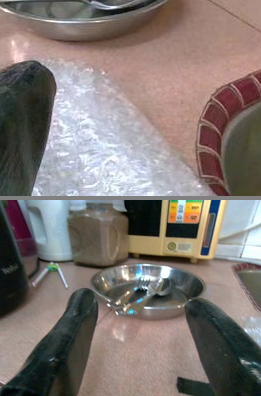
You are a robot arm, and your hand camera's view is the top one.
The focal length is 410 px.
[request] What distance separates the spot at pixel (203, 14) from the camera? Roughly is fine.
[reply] Around 348 millimetres
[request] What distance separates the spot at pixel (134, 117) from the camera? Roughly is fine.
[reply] Around 195 millimetres
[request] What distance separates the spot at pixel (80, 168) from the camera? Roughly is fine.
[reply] Around 177 millimetres
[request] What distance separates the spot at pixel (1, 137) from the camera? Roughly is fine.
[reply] Around 71 millimetres
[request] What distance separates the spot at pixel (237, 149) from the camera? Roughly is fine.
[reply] Around 277 millimetres
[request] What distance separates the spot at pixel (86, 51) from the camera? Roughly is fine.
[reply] Around 305 millimetres
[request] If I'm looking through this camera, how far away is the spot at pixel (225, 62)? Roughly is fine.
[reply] Around 293 millimetres
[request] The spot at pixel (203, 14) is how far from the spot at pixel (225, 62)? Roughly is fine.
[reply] Around 73 millimetres
